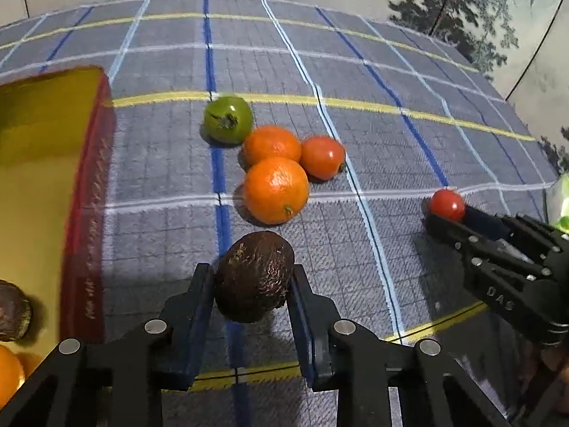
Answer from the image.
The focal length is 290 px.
- Along the camera's axes, how far is it from the green fruit at (227, 123) to the orange fruit at (276, 186) in each of left/right, up/down and forward/back? Give it in mm.
- Right by 30mm, down by 45mm, back by 36mm.
- Does the orange fruit at (276, 186) come in wider than 20mm? (Y/N)
- Y.
- to bring the brown fruit at (253, 273) to the green fruit at (227, 123), closer to camera or farther from camera?
- Farther.
